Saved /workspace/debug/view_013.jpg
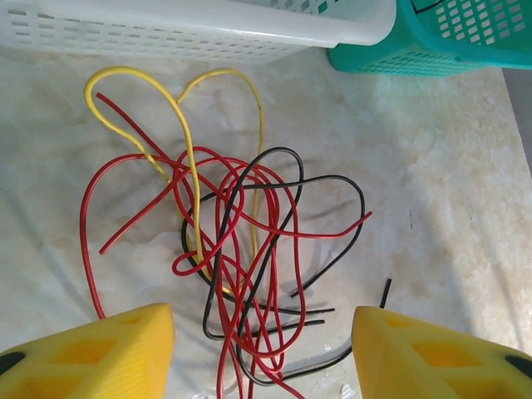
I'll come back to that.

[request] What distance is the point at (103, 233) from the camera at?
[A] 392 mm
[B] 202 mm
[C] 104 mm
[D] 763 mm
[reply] B
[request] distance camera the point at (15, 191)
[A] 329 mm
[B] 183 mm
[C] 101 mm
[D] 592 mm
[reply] B
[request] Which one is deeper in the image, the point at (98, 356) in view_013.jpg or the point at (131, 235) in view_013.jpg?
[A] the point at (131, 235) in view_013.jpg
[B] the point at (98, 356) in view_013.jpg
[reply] A
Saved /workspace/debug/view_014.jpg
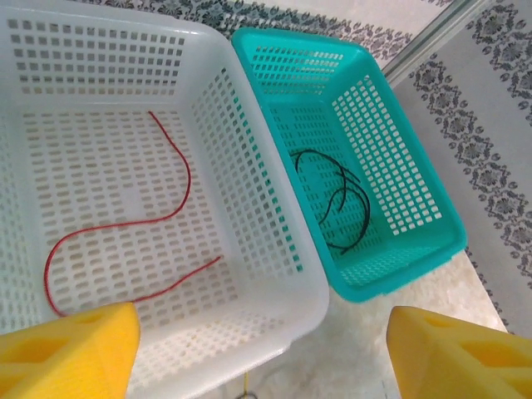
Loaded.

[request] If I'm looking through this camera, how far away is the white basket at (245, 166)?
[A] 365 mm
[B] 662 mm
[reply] A
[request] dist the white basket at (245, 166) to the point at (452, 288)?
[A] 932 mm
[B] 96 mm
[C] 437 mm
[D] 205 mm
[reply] C
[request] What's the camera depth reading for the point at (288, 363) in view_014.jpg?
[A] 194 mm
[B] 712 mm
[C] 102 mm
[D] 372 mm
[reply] D
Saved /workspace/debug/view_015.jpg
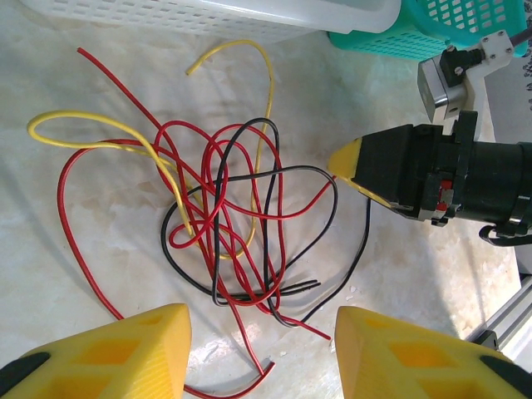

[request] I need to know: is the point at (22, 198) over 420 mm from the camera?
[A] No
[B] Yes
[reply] A
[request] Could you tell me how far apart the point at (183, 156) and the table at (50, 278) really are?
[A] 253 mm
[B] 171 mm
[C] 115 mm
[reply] C
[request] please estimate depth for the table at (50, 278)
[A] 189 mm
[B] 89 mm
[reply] A
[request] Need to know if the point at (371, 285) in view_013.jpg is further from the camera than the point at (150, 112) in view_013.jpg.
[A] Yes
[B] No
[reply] A
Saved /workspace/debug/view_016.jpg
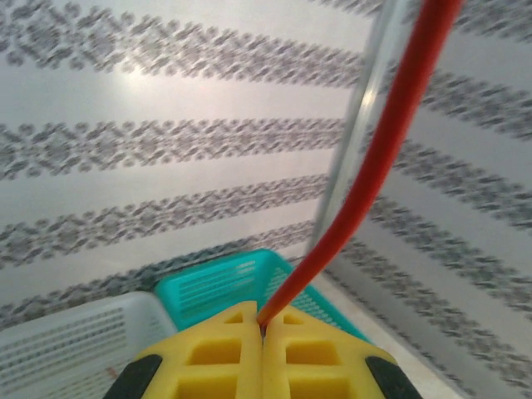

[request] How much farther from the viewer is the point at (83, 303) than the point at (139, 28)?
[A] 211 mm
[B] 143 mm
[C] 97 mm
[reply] B
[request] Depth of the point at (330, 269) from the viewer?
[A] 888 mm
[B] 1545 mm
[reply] A
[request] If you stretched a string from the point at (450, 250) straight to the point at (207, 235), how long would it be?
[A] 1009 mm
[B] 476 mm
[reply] B
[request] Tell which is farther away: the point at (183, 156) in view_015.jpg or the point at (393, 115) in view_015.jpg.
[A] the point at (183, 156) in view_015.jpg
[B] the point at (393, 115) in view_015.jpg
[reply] B
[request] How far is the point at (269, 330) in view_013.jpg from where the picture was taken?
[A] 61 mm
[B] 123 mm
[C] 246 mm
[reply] C
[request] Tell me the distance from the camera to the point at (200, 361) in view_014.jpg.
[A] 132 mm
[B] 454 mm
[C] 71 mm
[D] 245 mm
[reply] D
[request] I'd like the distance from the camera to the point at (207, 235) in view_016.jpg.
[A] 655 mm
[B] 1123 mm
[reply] A
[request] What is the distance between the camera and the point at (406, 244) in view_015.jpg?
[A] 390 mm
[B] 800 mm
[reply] A
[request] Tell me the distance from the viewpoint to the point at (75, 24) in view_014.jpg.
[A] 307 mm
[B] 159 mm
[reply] A
